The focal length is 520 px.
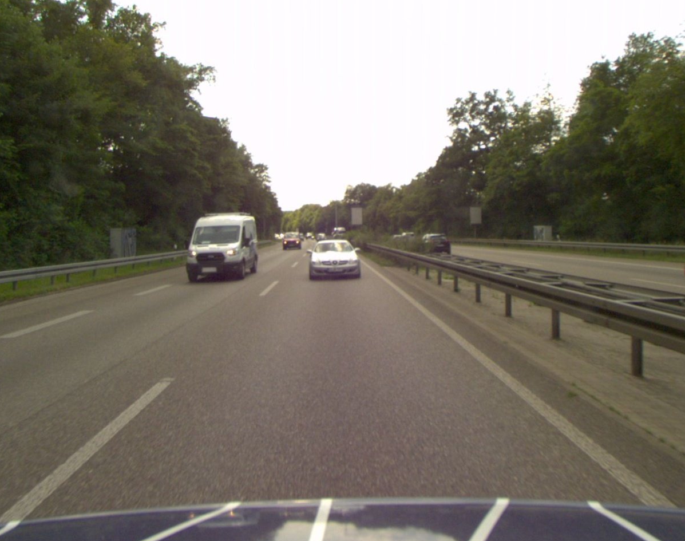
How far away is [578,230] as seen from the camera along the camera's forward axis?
42.6 m

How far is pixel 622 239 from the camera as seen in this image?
116 feet

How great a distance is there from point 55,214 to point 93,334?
13.3 meters

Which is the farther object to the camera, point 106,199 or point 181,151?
point 181,151

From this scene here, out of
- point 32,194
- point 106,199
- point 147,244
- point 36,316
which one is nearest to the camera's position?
point 36,316

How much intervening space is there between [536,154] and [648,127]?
1975cm

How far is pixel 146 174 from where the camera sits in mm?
34133

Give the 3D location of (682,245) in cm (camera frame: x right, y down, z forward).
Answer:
(1873, -143, 2927)

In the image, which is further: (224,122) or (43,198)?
(224,122)

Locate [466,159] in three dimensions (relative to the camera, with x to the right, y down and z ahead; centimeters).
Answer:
(1523, -1378, 6403)

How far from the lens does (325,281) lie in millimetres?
17538

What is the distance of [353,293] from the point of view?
14.3 m

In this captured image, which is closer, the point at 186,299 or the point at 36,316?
the point at 36,316

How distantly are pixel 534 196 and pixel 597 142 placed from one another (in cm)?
1316

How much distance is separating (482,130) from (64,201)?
5133 centimetres

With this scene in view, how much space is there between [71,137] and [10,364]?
1753cm

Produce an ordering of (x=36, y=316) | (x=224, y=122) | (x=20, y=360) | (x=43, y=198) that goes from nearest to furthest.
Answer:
(x=20, y=360) → (x=36, y=316) → (x=43, y=198) → (x=224, y=122)

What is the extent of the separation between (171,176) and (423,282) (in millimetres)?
26553

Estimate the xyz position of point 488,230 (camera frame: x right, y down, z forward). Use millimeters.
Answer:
(17893, -5028, 64404)

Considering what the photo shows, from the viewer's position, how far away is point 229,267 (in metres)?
18.0

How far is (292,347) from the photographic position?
776cm

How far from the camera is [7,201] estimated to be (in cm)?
1847

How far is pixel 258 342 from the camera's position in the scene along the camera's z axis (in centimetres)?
827
